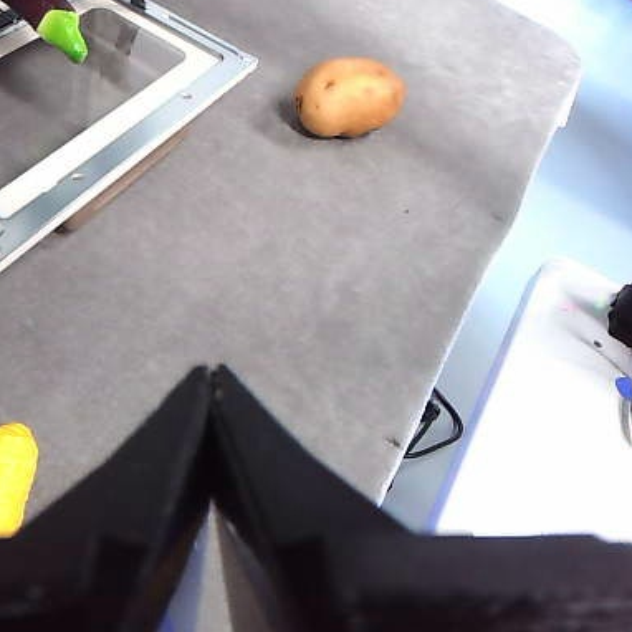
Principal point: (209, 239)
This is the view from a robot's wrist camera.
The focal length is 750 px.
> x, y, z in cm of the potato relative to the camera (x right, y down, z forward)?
(10.9, -11.0, 58.1)
